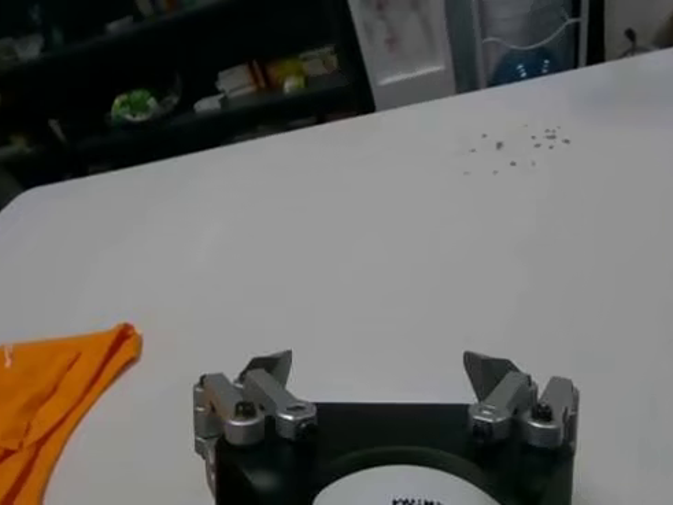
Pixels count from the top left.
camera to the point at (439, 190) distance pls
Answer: 48.0 cm
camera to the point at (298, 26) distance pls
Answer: 183.1 cm
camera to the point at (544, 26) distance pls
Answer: 169.1 cm
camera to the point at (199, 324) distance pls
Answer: 44.1 cm
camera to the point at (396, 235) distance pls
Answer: 44.6 cm
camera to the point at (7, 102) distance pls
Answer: 181.0 cm
